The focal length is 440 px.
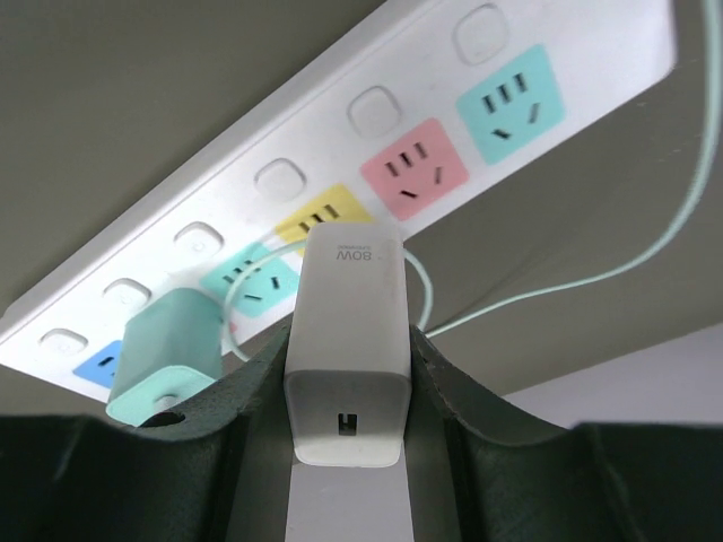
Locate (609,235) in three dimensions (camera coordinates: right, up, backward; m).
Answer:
(0.150, 0.024, -0.265)

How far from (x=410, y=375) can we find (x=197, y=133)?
0.429 feet

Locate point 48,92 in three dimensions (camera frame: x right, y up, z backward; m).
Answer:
(-0.111, 0.065, -0.155)

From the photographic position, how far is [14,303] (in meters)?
0.205

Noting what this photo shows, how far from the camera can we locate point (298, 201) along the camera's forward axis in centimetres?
17.1

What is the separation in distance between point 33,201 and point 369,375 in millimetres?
165

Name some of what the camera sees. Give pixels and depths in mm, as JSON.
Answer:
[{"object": "white plug", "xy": [345, 282], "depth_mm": 130}, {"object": "mint adapter", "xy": [170, 344], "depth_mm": 168}, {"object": "power strip", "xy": [328, 147], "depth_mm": 159}]

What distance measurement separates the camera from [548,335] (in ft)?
1.080

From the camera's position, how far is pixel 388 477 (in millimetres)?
412

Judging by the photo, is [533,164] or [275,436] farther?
[533,164]

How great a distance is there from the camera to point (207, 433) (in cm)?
6.3

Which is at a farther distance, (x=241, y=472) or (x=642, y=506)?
(x=241, y=472)

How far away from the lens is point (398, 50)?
141 mm

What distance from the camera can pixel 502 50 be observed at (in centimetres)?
14.7

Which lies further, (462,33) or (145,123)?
(145,123)

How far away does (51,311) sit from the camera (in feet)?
0.604

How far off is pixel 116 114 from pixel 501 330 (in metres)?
0.260

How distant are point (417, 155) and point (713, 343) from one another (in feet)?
1.263
